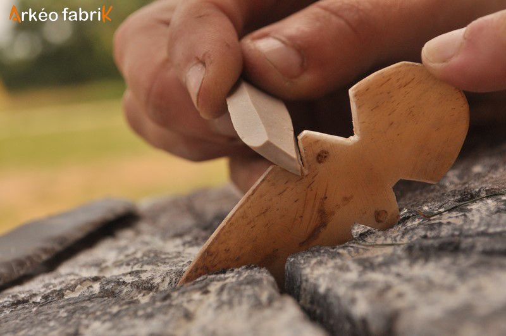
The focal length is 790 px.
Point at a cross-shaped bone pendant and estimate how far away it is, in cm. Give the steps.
Position in the image: (344, 173)
Edge pixels: (179, 282), (458, 90)
Span in the image = √((458 - 179)² + (282 - 90)²) = 339 px
Actual span ≈ 7.0 cm
Distance = focal length · actual span / span in the image = 790 · 7.0 / 339 = 16.3 cm
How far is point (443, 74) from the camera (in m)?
0.163
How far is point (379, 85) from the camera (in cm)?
16.1
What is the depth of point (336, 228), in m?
0.165
